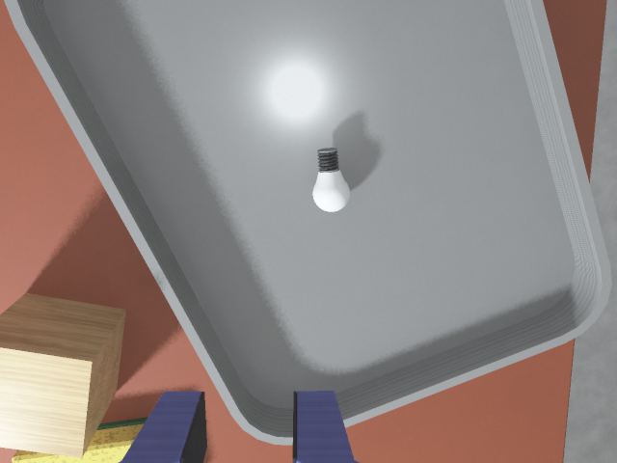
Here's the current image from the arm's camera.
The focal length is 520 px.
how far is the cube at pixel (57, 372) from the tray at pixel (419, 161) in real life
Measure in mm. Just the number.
230

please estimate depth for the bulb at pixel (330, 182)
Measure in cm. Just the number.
28.7

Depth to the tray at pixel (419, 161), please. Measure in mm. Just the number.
305

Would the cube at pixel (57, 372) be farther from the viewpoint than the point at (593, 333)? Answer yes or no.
no

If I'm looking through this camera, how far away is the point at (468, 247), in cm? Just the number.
32.2

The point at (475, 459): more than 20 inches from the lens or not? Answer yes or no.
no

